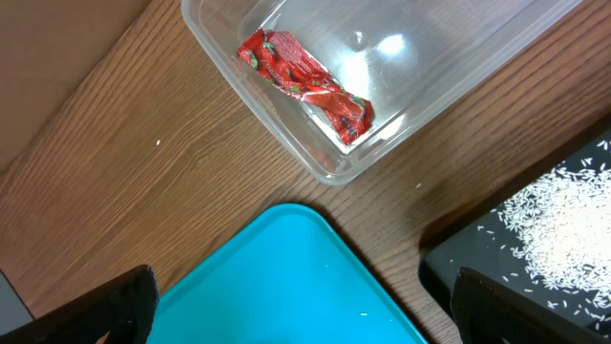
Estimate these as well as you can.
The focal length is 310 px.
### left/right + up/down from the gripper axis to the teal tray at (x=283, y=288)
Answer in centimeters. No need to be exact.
2 centimeters left / 20 centimeters down

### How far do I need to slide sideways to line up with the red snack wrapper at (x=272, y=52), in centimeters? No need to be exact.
3 centimeters left

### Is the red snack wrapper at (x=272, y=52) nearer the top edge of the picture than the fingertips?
yes

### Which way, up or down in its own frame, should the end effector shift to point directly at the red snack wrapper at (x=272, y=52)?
up

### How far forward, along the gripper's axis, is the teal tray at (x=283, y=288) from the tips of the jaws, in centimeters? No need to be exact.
19 centimeters

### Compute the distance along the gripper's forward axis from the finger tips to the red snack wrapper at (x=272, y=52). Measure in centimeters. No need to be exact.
22 centimeters

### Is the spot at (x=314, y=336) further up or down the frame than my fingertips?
down

